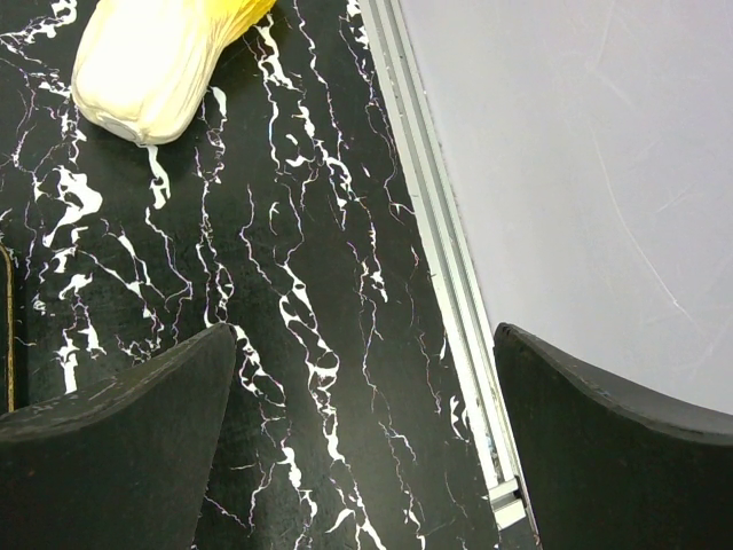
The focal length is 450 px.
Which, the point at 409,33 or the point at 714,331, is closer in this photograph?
the point at 714,331

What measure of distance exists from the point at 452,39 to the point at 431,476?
389 mm

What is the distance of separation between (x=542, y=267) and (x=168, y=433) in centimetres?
32.8

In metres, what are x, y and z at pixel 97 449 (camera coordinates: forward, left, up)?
(0.074, 0.045, -0.028)

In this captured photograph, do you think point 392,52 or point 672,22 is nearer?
point 672,22

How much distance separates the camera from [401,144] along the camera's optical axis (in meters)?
0.419

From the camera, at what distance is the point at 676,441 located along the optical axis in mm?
61

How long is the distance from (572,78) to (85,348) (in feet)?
1.247

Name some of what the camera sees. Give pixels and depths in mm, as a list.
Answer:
- metal rail (441, 253): 410 mm
- yellow cabbage (150, 69): 285 mm

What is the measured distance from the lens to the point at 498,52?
370mm

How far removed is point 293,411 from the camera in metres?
0.331

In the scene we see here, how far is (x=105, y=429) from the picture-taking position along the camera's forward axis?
76 mm

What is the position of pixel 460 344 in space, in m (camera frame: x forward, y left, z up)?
(0.395, -0.079, -0.057)

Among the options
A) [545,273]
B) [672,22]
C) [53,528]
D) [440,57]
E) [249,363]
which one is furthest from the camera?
[440,57]

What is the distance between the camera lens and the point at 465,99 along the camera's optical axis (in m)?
0.417

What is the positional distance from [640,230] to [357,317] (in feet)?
0.689

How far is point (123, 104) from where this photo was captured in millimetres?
282

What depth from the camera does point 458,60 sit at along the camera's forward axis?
1.367 feet
